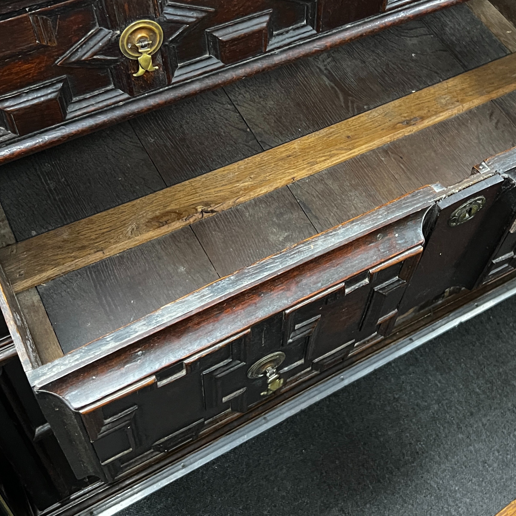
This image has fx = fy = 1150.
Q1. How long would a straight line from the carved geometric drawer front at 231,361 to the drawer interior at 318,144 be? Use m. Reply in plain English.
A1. 0.40 m

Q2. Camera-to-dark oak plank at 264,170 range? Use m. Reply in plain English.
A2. It's roughly 1.40 m from the lens.

